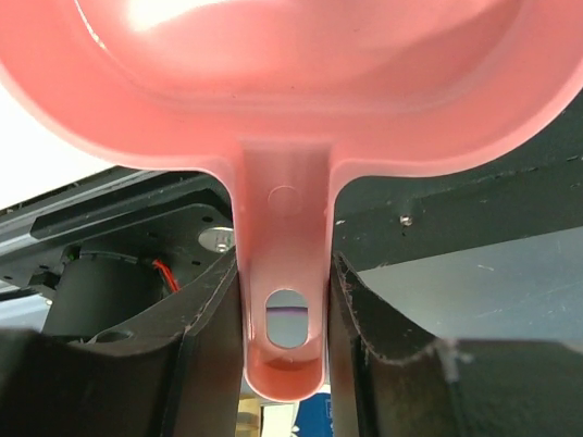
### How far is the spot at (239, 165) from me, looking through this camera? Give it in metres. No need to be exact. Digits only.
0.11

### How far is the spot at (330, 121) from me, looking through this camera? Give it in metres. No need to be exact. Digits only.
0.12

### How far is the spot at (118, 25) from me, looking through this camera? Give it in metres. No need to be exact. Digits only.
0.12

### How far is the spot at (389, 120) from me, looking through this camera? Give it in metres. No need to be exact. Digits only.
0.12

